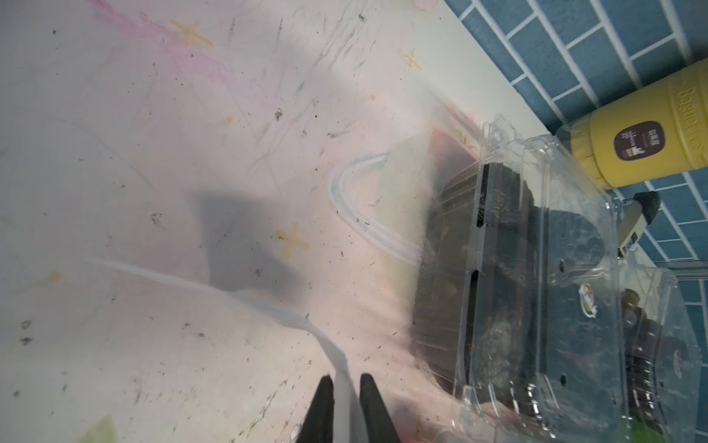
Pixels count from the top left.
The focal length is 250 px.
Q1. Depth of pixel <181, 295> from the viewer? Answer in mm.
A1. 135 mm

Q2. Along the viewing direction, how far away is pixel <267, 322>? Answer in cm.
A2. 15.4 cm

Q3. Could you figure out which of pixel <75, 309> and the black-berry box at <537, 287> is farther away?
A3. the black-berry box at <537, 287>

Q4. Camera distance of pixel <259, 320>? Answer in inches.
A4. 6.0 in

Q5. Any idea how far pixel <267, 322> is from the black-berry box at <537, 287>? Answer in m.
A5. 0.164 m

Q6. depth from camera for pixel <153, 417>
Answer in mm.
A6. 123 mm

